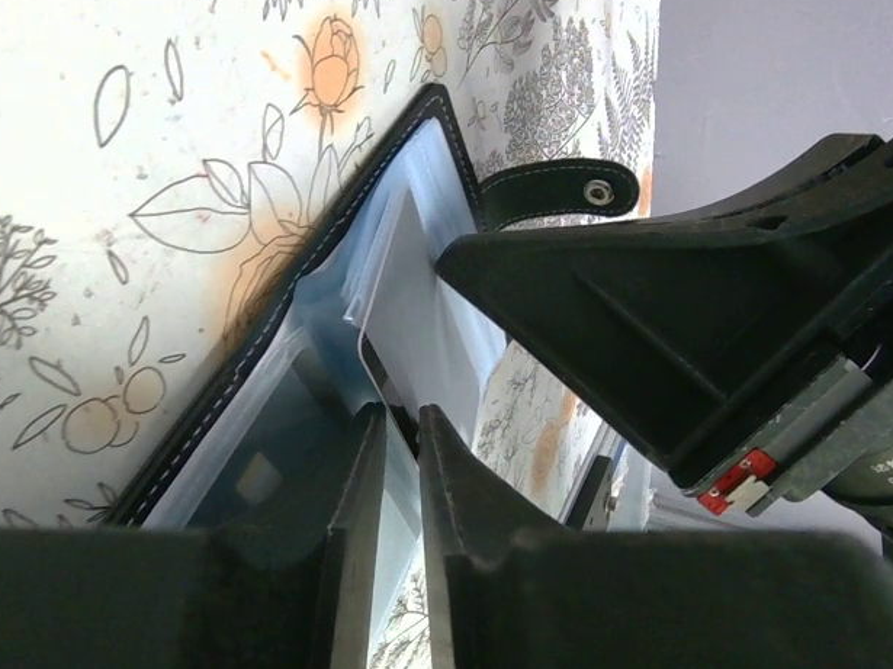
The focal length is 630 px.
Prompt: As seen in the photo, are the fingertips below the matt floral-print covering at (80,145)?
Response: Yes.

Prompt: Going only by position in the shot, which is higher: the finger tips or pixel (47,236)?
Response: In the shot, pixel (47,236) appears higher than the finger tips.

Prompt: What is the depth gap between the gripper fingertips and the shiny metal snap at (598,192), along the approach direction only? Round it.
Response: Still 8 cm.

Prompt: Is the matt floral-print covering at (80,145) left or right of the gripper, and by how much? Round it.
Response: Estimate: 5 cm left.

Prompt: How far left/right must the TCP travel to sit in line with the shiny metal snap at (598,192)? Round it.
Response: Something like 6 cm right.

